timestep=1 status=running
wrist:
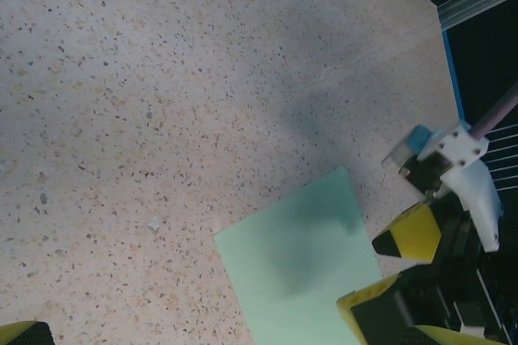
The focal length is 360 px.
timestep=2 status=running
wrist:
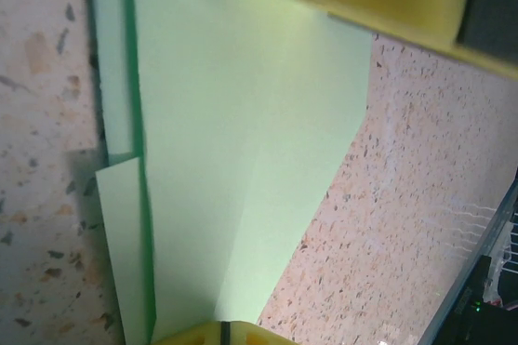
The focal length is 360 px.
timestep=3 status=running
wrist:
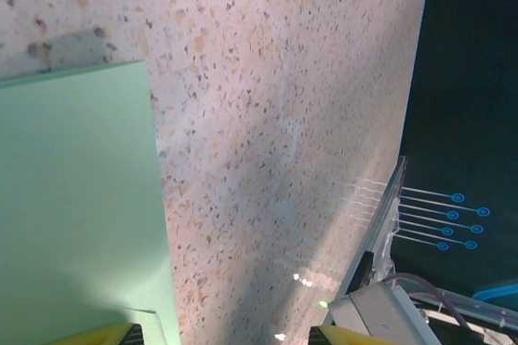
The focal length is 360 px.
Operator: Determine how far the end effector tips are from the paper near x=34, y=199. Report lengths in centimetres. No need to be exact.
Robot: 6
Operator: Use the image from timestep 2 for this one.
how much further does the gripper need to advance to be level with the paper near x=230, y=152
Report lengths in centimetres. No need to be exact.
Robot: 1
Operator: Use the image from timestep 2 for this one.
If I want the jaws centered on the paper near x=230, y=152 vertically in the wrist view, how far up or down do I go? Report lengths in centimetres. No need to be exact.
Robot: up: 5
